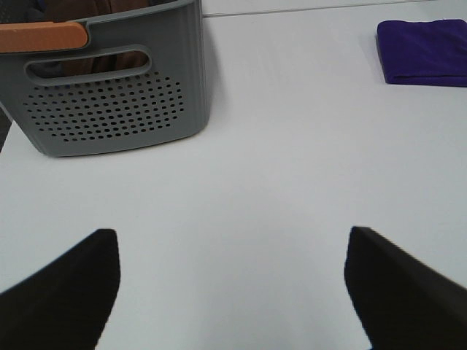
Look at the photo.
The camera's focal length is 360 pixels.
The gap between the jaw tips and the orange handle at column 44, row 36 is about 29.9 cm.
